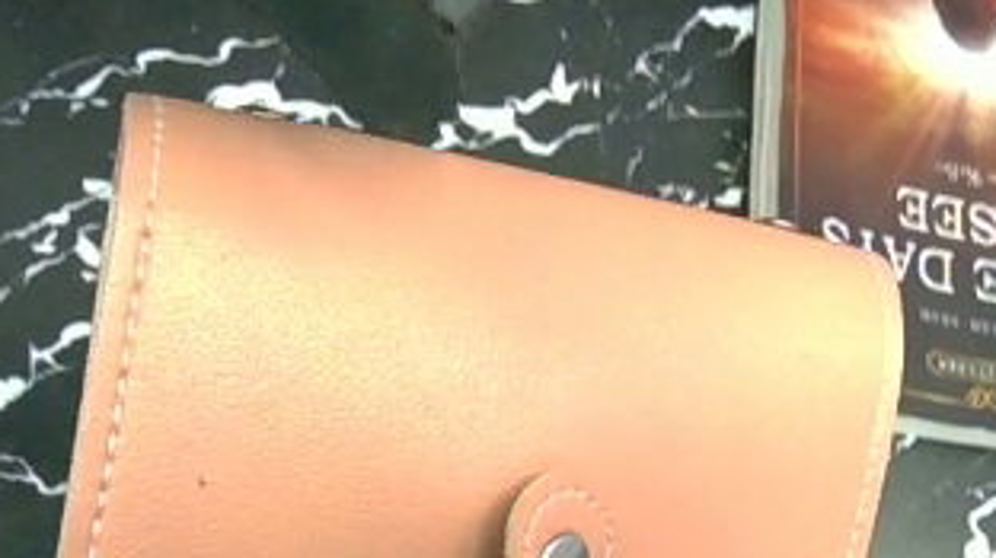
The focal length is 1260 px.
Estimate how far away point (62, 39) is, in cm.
36.1
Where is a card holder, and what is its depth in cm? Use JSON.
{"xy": [391, 361], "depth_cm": 14.1}
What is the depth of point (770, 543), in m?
0.169
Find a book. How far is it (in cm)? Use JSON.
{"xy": [965, 103], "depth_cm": 39.7}
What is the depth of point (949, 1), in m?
0.409
